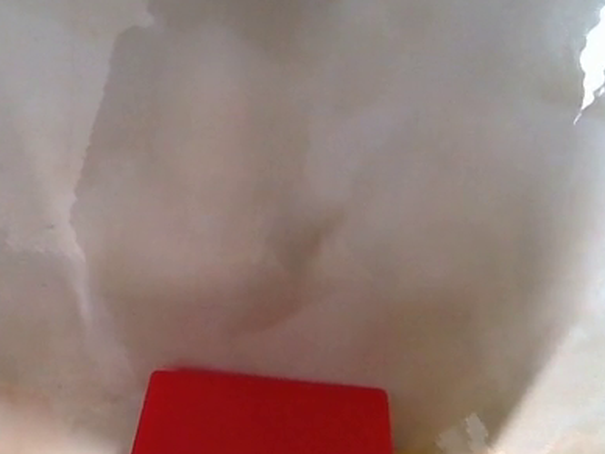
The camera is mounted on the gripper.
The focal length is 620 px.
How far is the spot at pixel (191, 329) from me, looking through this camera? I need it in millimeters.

Somewhere near 78 millimeters.

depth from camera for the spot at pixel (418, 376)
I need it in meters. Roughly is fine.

Maybe 0.08 meters.

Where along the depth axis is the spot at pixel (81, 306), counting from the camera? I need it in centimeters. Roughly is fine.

I'd say 8 centimeters.

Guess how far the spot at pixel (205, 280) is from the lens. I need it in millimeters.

About 72 millimeters.

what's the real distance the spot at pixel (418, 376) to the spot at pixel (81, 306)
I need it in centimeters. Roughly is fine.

Around 4 centimeters.

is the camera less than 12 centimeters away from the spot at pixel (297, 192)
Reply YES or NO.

YES

